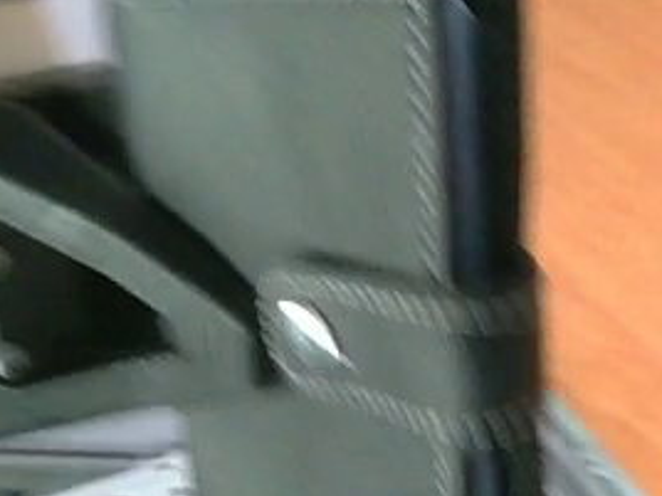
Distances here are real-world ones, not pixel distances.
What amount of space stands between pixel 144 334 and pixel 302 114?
3.39 inches

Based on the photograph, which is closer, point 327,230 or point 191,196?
point 327,230

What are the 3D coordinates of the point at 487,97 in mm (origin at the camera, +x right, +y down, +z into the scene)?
(20, -19, 121)

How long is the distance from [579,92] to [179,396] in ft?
1.439

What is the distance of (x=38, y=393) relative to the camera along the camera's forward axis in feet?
0.632

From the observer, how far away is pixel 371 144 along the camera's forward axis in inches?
5.13

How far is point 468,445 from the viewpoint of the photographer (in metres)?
0.133

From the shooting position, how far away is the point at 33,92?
0.662 feet

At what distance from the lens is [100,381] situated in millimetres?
184

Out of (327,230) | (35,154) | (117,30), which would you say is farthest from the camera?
(35,154)

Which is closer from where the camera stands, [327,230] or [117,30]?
[327,230]

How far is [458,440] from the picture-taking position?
13.2cm

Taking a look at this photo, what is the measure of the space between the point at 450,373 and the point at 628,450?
39.4 centimetres

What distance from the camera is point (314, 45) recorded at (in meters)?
0.132

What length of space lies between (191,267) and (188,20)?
3.9cm

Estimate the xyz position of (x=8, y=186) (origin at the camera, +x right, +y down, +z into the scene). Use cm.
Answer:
(-5.5, -1.0, 17.7)

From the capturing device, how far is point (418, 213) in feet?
0.419

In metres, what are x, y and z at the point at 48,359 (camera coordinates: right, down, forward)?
(-0.055, 0.022, 0.200)

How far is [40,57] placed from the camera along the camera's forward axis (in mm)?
217

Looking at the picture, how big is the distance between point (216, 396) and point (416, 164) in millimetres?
63

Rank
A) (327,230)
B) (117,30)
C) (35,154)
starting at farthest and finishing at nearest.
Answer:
1. (35,154)
2. (117,30)
3. (327,230)

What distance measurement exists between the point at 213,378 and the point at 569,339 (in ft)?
1.310
